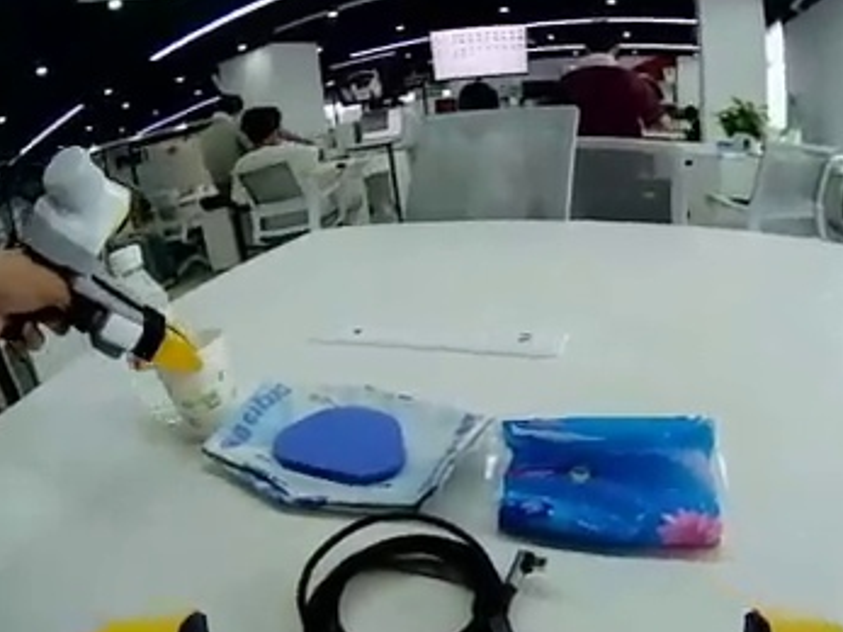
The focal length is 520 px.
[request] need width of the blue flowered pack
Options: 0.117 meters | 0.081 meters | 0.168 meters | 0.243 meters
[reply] 0.081 meters
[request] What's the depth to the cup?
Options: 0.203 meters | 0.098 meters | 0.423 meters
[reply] 0.423 meters
